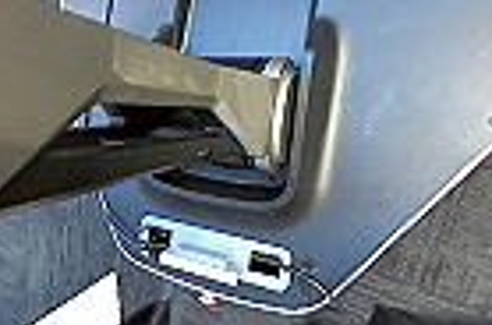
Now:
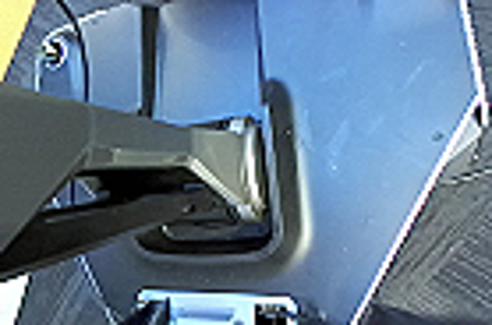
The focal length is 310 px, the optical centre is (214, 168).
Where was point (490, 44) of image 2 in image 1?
out of view
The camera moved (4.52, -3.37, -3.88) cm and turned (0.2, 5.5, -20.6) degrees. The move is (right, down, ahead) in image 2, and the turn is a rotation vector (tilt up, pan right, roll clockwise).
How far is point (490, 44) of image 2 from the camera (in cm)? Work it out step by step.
Match in image 1: out of view, so can't triangulate
Estimated depth ≈ 53.6 cm
